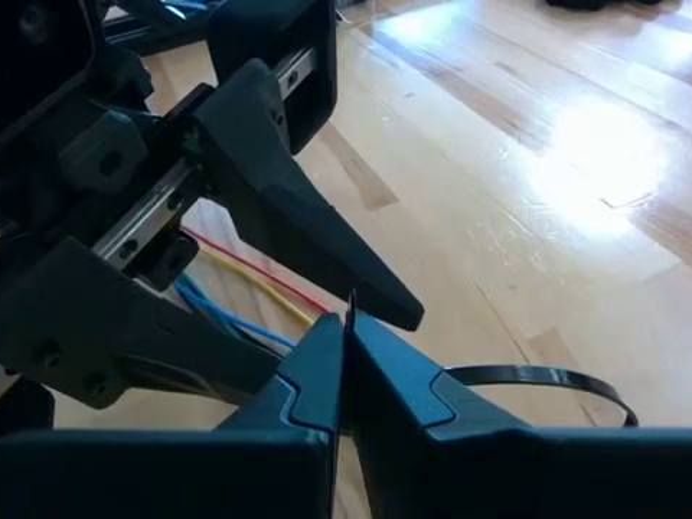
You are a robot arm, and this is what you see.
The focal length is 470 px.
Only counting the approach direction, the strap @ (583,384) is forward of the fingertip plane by 5 cm.
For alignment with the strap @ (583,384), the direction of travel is right.
